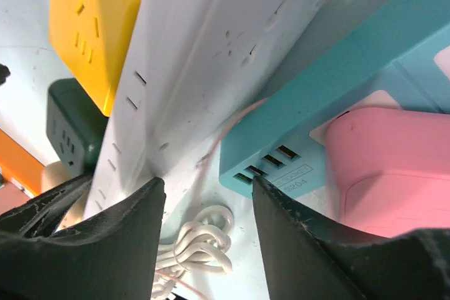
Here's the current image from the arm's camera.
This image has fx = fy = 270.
In a camera coordinate system whose z axis points into the scene, would the pink power strip @ (399, 151) sit at a higher z than the plug @ (77, 121)? no
If the gripper always grabs whichever remaining object is closest to the camera, would it grab the plug @ (77, 121) later than the pink power strip @ (399, 151)? yes
If one arm comes in from the left edge of the photo and another from the right, which arm is farther from the plug @ (77, 121), right or left? right
Making a two-panel strip of the plug @ (77, 121) and the pink power strip @ (399, 151) arranged as they are in the photo, which panel goes on the left, the pink power strip @ (399, 151) or the plug @ (77, 121)? the plug
